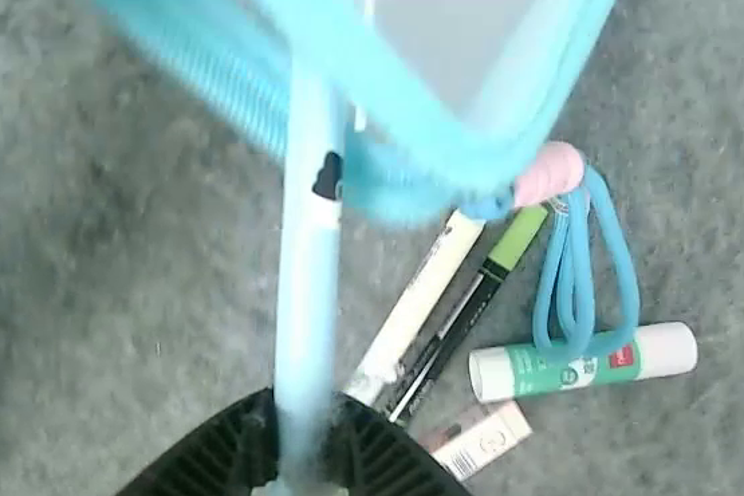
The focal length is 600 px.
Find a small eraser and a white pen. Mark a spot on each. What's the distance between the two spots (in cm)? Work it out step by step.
Small eraser: pixel (480, 440), depth ≈ 23.4 cm
White pen: pixel (420, 308), depth ≈ 22.4 cm
Offset in the image plane ≈ 5.6 cm
Depth offset = 23.4 - 22.4 = 1.0 cm
Total distance = √(offset in the image plane² + depth offset²) = √(5.6² + 1.0²) = 5.7 cm
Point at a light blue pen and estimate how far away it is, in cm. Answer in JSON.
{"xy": [307, 263], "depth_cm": 11.7}
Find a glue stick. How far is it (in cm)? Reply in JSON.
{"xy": [582, 361], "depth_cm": 22.8}
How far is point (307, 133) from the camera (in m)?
0.113
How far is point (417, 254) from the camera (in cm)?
22.7
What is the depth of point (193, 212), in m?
0.219
